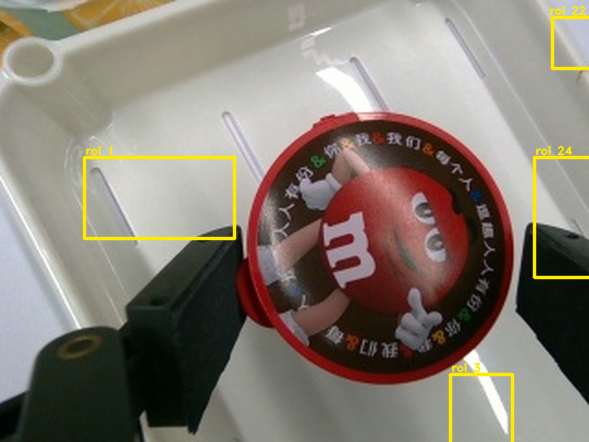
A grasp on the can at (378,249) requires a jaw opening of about 2.2 inches.
